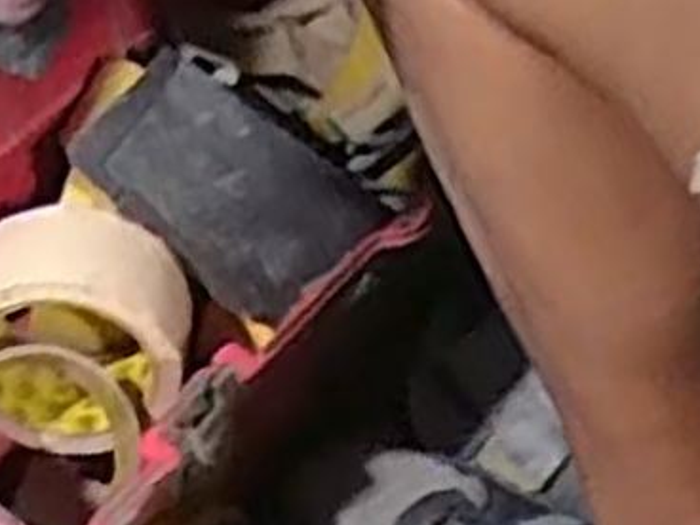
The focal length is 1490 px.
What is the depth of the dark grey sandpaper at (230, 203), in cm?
66.3
